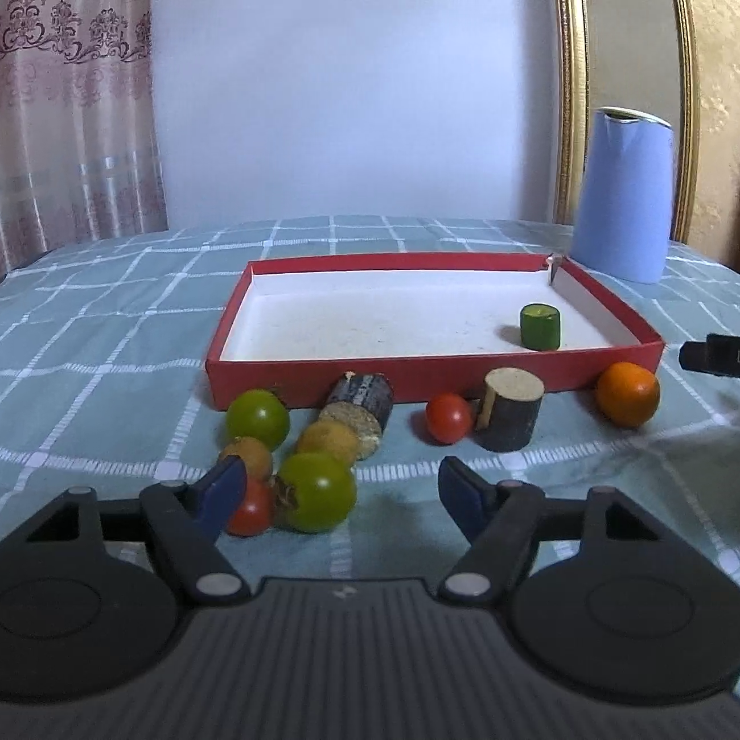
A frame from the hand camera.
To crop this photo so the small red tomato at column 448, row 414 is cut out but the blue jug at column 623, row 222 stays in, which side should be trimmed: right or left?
Left

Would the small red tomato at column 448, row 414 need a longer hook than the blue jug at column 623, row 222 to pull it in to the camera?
No

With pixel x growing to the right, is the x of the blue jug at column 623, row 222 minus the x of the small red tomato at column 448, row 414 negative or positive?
Positive

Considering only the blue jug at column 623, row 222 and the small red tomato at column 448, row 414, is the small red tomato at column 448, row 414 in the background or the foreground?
The foreground

